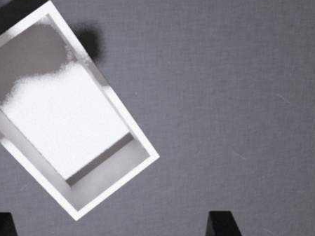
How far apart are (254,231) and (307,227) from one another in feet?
0.259

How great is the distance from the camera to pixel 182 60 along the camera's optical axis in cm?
28.8

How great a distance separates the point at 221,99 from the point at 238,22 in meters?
0.069

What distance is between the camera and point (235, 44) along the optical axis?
302mm

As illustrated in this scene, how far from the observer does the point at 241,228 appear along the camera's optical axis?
36.8 cm

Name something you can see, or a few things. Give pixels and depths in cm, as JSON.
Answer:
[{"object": "tray", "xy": [52, 110], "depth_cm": 25.5}]

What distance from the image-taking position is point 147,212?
31.6cm

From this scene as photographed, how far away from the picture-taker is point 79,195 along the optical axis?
258 millimetres

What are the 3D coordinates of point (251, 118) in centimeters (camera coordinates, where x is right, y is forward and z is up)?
(9.3, 33.1, 0.0)

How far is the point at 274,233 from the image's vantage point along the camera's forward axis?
15.30 inches

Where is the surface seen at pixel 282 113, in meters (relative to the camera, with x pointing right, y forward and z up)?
(0.127, 0.344, 0.004)

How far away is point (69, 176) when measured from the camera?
274mm

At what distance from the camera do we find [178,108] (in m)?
0.298
